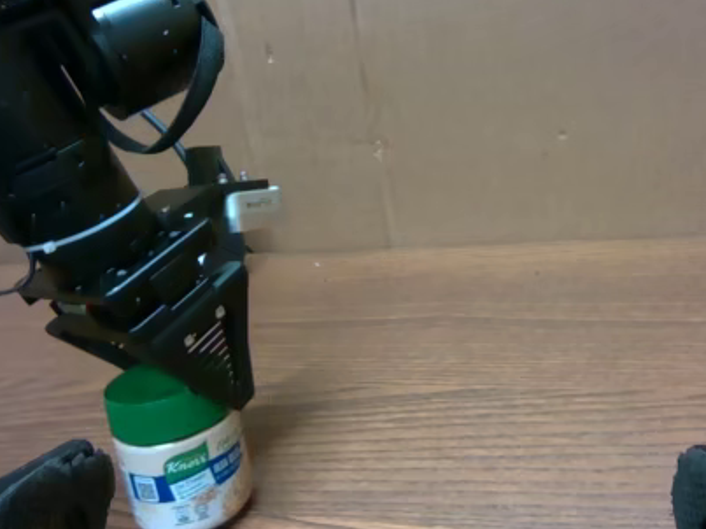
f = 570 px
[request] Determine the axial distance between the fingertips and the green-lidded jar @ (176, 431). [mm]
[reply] ~151 mm
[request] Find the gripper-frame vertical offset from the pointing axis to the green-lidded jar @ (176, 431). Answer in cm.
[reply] down: 12.4 cm
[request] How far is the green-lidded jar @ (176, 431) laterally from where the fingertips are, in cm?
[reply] left: 11.5 cm
